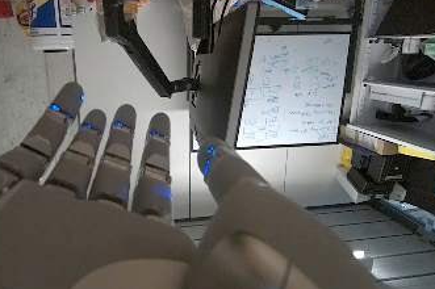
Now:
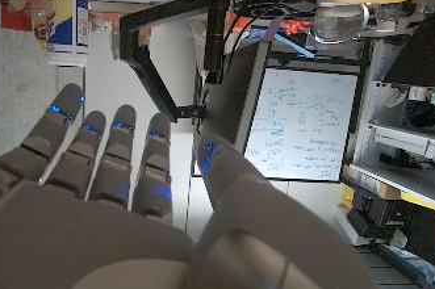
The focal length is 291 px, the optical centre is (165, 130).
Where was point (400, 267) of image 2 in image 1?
[400, 219]
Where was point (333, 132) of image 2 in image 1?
[328, 93]
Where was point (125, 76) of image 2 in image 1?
[115, 58]
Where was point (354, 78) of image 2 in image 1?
[346, 37]
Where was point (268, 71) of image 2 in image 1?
[259, 38]
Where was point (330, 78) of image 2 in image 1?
[323, 39]
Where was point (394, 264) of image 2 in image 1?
[395, 217]
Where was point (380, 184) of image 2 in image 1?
[377, 141]
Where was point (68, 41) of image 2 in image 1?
[52, 24]
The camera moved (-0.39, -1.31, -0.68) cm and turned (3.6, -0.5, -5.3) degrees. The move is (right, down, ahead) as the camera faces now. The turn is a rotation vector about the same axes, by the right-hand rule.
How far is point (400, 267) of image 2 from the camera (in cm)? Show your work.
Match in image 1: (400, 219)
Lens distortion: small, but non-square pixels can throw off triangulation
Depth ≈ 237.2 cm
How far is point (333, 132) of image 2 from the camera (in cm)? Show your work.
Match in image 1: (328, 93)
Lens distortion: small
Corrected for the turn = (328, 93) rotated by (-3.6, 0.5, 5.3) degrees = (333, 127)
Shift in y = 127 - 132 = -5 px, too small to triangulate
Depth ≈ 220.4 cm
